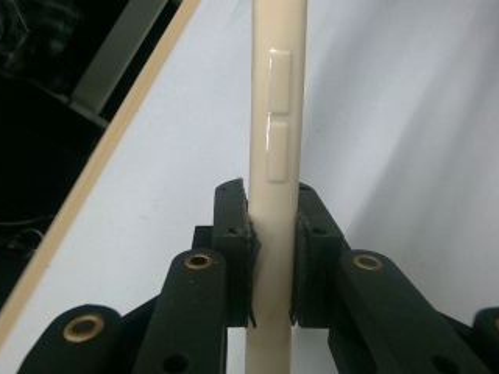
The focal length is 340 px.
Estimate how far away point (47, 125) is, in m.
1.39
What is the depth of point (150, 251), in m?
0.28
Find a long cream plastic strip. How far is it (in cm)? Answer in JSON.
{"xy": [278, 117], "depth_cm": 8.3}
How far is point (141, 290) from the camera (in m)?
0.27
